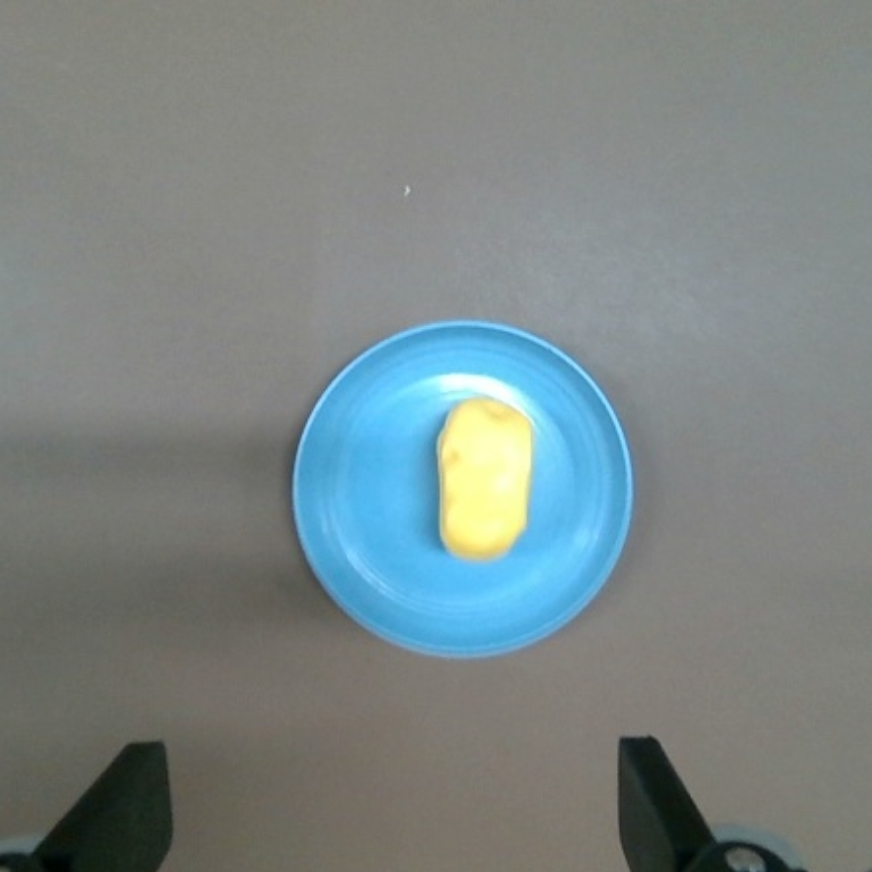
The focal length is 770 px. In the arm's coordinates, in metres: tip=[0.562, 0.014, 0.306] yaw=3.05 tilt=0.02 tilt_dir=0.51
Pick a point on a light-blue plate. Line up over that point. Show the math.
Light-blue plate: pixel (367, 478)
Spot straight below the gripper: (432, 509)
Offset right in the picture ≈ -0.039 m
Offset up in the picture ≈ 0.020 m
Picture right, in the arm's axes = (cos(yaw), sin(yaw)) = (cos(3.05), sin(3.05)) = (-0.996, 0.091)
Picture up, in the arm's axes = (-sin(yaw), cos(yaw)) = (-0.091, -0.996)
Move = offset right × picture right + offset up × picture up = -0.039 × (-0.996, 0.091) + 0.020 × (-0.091, -0.996) = (0.037, -0.023) m
Goal = tip + move = (0.562, 0.014) + (0.037, -0.023) = (0.599, -0.009) m
Length of the move = √(0.037² + (-0.023)²) = 0.044 m
Lined up before moving (within 0.02 m)? 0.044 ≥ 0.02, so no
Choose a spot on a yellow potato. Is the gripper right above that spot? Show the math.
Yellow potato: pixel (486, 438)
Spot straight below the gripper: (432, 509)
Offset right in the picture ≈ 0.032 m
Offset up in the picture ≈ 0.045 m
Picture right, in the arm's axes = (cos(yaw), sin(yaw)) = (cos(3.05), sin(3.05)) = (-0.996, 0.091)
Picture up, in the arm's axes = (-sin(yaw), cos(yaw)) = (-0.091, -0.996)
Move = offset right × picture right + offset up × picture up = 0.032 × (-0.996, 0.091) + 0.045 × (-0.091, -0.996) = (-0.036, -0.042) m
Goal = tip + move = (0.562, 0.014) + (-0.036, -0.042) = (0.526, -0.028) m
Length of the move = √((-0.036)² + (-0.042)²) = 0.055 m
Lined up (within 0.02 m)? 0.055 ≥ 0.02, so no
